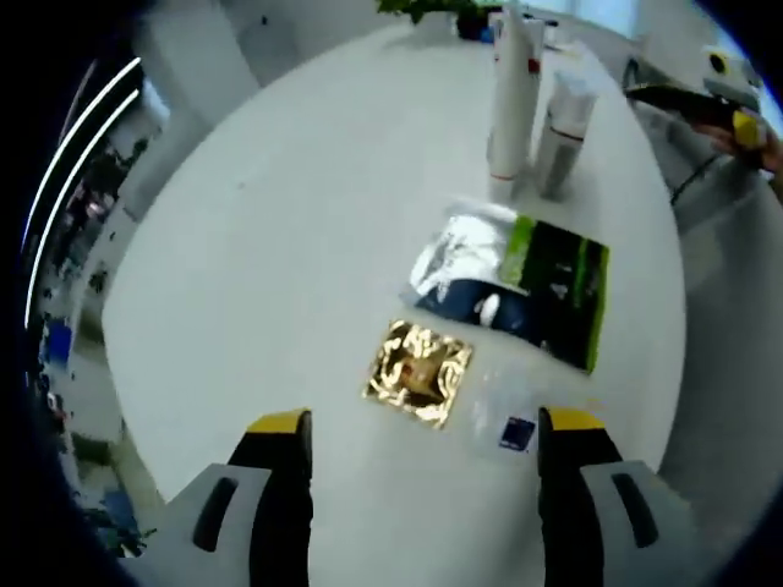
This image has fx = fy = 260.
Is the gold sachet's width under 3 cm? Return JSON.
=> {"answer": false}
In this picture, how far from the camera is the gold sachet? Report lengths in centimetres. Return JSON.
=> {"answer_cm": 18.0}
